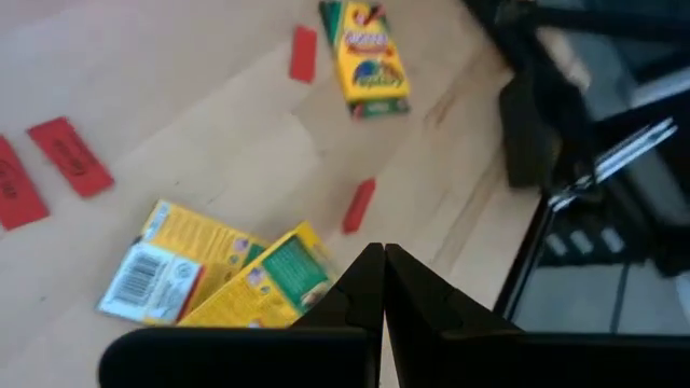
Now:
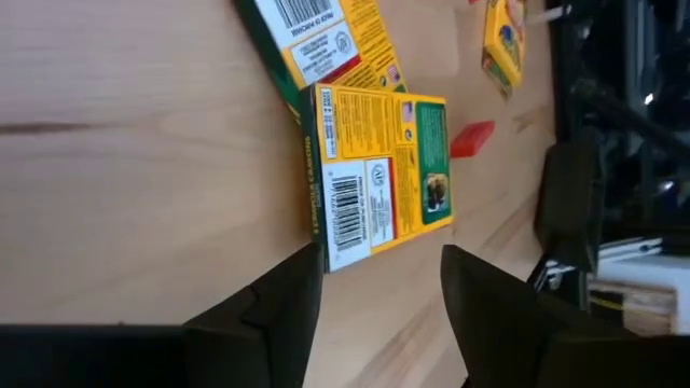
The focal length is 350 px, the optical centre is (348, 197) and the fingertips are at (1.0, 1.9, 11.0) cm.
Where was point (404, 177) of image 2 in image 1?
[276, 320]
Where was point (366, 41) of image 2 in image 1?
[203, 250]
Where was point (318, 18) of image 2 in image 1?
[156, 277]
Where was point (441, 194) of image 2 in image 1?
[325, 297]
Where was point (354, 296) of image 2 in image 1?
out of view
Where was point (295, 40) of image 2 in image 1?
[147, 306]
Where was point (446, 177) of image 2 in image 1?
[324, 282]
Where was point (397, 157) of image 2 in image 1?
[262, 313]
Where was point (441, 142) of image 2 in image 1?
[304, 263]
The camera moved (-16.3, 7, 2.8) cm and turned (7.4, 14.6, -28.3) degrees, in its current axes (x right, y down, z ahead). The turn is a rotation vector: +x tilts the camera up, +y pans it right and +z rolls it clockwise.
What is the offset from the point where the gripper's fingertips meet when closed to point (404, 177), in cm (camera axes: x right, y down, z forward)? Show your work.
In image 1: (276, 320)
Lens distortion: small
Without the rotation = (276, 320) rotated by (-7.4, -14.6, 28.3) degrees = (99, 307)
Parallax in x = 99 − 404 = -305 px
Pixels from centre = 99 − 348 = -249 px
Depth = (focal length × move right − pixels from centre × move ahead) ÷ parallax = (350 × (-16.3) − (-249) × 2.8) ÷ (-305) = (-5705 − (-697.2)) ÷ (-305) = -5007.8 ÷ (-305) = 16.4 cm
Right of the camera = (x − centre x) × depth ÷ focal length = (404 − 348) × 16.4 ÷ 350 = 2.6 cm
Down from the camera = (y − centre y) × depth ÷ focal length = (177 − 197) × 16.4 ÷ 350 = -0.9 cm
Offset = (right, down, depth) − fingertips = (2.6, -0.9, 16.4) − (1.0, 1.9, 11.0) = (1.6, -2.8, 5.4) cm
Between the fingers? no
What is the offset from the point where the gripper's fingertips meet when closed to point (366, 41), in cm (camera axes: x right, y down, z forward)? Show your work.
In image 1: (203, 250)
Lens distortion: small
Without the rotation = (203, 250) rotated by (-7.4, -14.6, 28.3) degrees = (61, 194)
Parallax in x = 61 − 366 = -305 px
Pixels from centre = 61 − 348 = -287 px
Depth = (focal length × move right − pixels from centre × move ahead) ÷ parallax = (350 × (-16.3) − (-287) × 2.8) ÷ (-305) = (-5705 − (-803.6)) ÷ (-305) = -4901.4 ÷ (-305) = 16.1 cm
Right of the camera = (x − centre x) × depth ÷ focal length = (366 − 348) × 16.1 ÷ 350 = 0.8 cm
Down from the camera = (y − centre y) × depth ÷ focal length = (41 − 197) × 16.1 ÷ 350 = -7.2 cm
Offset = (right, down, depth) − fingertips = (0.8, -7.2, 16.1) − (1.0, 1.9, 11.0) = (-0.2, -9.1, 5.1) cm
Between the fingers? no
